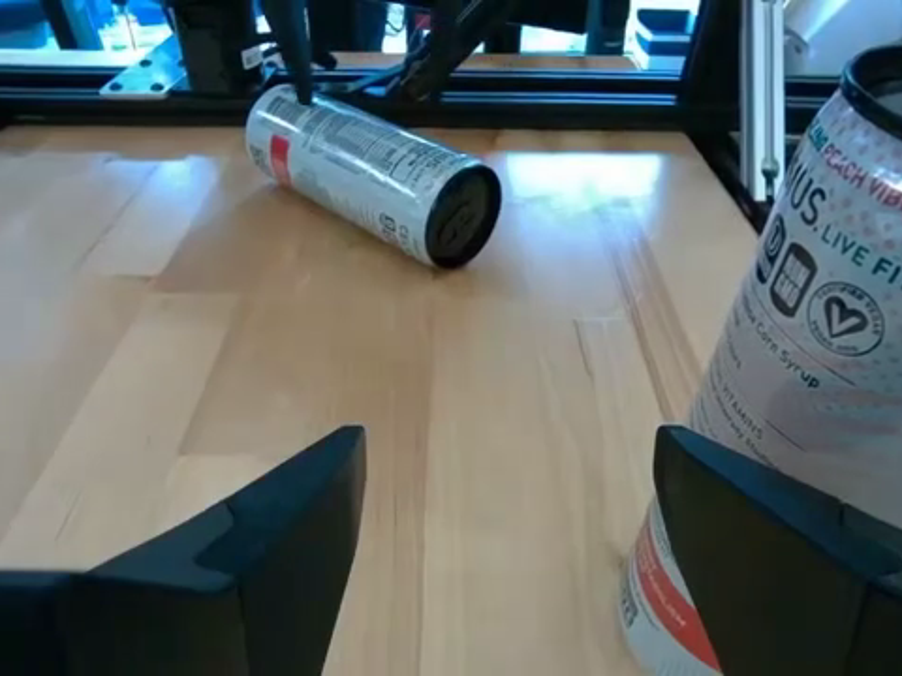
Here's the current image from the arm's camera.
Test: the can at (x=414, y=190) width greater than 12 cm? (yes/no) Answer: no
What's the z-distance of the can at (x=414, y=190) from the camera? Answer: I'd estimate 28.6 cm.
